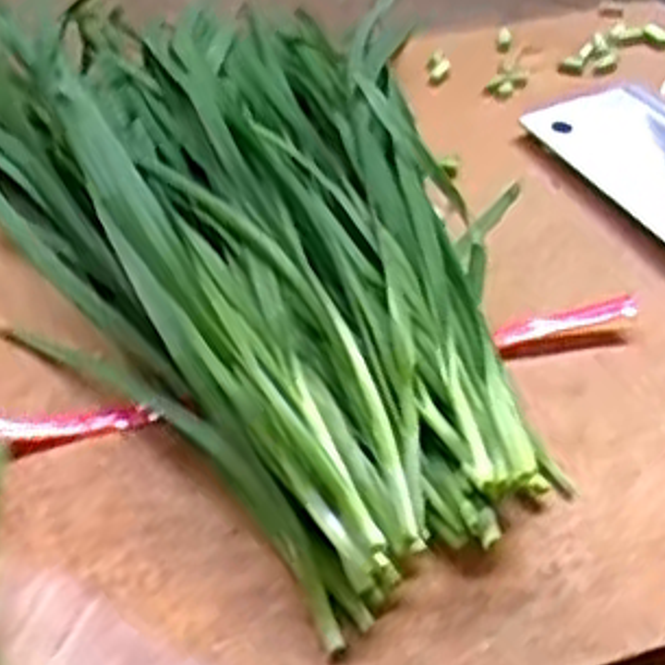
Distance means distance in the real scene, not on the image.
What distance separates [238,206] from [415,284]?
0.289 feet

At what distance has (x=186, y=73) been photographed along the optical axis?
2.186 feet

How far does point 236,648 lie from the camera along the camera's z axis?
0.459m

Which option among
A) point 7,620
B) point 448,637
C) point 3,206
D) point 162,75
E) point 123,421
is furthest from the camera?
point 162,75

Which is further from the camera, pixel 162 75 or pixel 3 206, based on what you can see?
pixel 162 75

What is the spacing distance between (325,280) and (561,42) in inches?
11.37

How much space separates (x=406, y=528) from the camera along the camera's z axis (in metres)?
0.452

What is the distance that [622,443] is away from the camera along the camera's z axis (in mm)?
521

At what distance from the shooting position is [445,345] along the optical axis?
51.4 centimetres

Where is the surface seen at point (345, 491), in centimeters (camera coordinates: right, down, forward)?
(0.5, 5.6, 45.1)

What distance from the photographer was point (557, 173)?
0.646 m

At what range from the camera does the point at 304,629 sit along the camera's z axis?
0.458 metres

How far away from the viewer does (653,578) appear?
0.475 meters

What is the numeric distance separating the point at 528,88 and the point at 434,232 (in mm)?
171

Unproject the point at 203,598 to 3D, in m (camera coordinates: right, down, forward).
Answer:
(-0.047, 0.098, 0.472)

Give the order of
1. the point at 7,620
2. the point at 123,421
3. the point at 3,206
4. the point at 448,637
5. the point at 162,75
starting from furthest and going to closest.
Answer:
the point at 162,75, the point at 3,206, the point at 123,421, the point at 448,637, the point at 7,620

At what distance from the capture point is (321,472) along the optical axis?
45.8 cm

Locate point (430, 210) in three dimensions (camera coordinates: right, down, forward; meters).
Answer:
(0.045, -0.056, 0.584)

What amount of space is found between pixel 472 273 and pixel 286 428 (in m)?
0.138

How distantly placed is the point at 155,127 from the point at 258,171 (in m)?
0.077

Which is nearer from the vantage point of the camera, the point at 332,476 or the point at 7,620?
the point at 7,620

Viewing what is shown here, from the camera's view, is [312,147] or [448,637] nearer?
[448,637]

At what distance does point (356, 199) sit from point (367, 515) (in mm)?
191
